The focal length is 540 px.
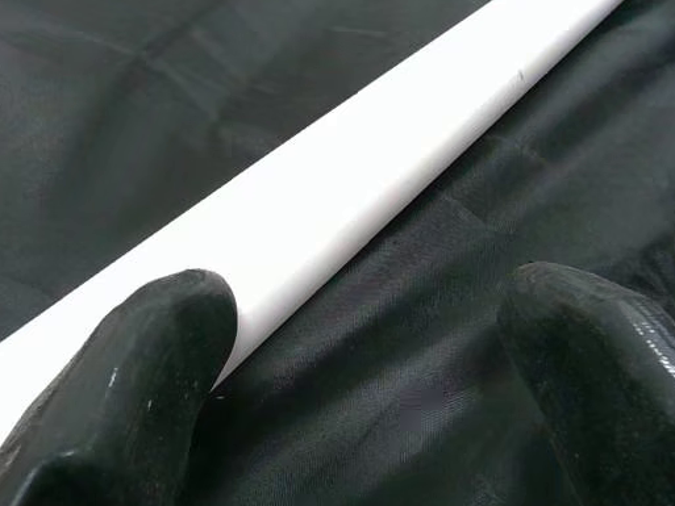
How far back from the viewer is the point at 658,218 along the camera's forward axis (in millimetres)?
137

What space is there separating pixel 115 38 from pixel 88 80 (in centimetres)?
3.1

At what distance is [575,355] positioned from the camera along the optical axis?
0.077 m

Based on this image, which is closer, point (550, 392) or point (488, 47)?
point (550, 392)

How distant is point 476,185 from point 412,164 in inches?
0.75

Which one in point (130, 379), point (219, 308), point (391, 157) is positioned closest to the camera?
point (130, 379)

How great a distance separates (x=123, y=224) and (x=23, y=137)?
0.062 metres

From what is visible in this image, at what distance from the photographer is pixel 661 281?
0.424 ft

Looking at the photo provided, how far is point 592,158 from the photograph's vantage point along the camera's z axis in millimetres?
150

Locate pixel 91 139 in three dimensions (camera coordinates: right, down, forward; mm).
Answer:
(-77, -36, 167)

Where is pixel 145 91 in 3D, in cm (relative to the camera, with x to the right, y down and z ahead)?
(-6.6, -5.5, 18.2)

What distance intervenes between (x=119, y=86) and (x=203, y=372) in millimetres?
137

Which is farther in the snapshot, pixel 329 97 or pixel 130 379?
pixel 329 97

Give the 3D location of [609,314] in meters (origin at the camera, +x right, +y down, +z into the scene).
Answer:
(0.036, 0.008, 0.073)

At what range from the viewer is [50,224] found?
144 mm

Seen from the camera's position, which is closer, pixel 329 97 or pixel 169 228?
pixel 169 228

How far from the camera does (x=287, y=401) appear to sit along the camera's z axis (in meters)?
0.110

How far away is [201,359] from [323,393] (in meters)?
0.033

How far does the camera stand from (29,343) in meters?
0.103

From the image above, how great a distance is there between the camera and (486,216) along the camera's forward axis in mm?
137

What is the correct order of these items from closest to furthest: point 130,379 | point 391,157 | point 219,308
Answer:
point 130,379, point 219,308, point 391,157

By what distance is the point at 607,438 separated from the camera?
0.070 metres

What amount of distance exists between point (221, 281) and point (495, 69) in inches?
4.01
